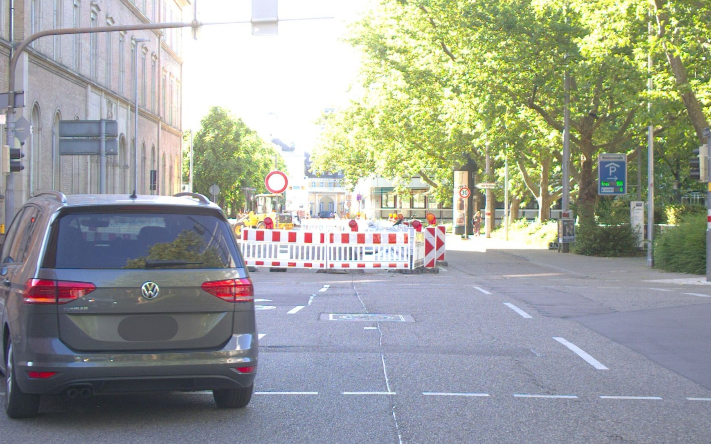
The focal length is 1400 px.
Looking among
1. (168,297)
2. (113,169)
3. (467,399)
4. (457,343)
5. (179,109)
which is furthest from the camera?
(179,109)

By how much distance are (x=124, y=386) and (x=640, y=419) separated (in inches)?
151

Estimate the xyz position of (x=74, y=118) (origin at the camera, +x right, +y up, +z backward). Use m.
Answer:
(-9.01, 3.30, -44.97)

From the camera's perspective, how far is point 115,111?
52194 millimetres

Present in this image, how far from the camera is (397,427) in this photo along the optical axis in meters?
9.75

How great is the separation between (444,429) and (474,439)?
42 cm

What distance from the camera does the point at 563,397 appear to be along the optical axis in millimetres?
11501

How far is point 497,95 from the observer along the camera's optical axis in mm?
60547

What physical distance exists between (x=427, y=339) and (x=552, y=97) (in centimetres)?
3672

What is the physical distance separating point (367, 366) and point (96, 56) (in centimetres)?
3718

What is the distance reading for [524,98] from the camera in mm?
58129

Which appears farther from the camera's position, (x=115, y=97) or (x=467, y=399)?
(x=115, y=97)

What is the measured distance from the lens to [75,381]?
9098 mm

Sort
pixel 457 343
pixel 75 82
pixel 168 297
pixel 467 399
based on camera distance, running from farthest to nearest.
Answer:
pixel 75 82 > pixel 457 343 > pixel 467 399 > pixel 168 297

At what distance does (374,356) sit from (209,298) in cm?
490

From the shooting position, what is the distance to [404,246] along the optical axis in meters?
42.9

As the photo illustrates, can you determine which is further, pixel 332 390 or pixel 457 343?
pixel 457 343

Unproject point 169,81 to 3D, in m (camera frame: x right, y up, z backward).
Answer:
(-9.02, 6.77, -68.16)

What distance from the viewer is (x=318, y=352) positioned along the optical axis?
1441 centimetres

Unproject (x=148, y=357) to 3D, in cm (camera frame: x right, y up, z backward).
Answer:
(-136, -89, -924)

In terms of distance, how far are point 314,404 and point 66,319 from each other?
7.97 ft

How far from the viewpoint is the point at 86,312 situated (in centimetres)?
910

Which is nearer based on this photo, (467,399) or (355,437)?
(355,437)
